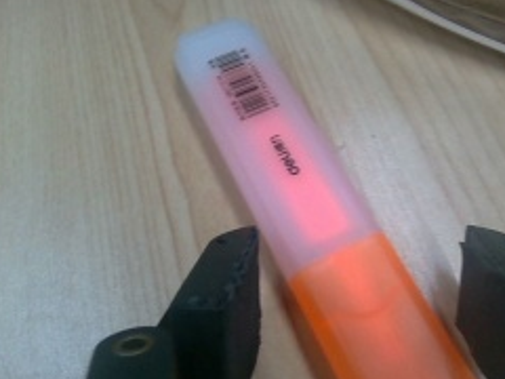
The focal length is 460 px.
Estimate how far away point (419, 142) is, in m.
0.130
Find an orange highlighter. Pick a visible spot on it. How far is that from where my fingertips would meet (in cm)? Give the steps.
Where the fingertips would meet: pixel (357, 262), depth: about 11.2 cm
Orange highlighter: pixel (318, 213), depth: about 10.7 cm
Forward = object depth - fingertip depth = 10.7 - 11.2 = -0.5 cm
Right of the fingertips: about -0.9 cm
Down from the fingertips: about -1.2 cm
Total distance = sqrt(forward^2 + right^2 + down^2) = sqrt((-0.5)^2 + (-0.9)^2 + (-1.2)^2) = 1.6 cm
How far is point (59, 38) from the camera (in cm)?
14.7
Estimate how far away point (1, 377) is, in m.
0.104
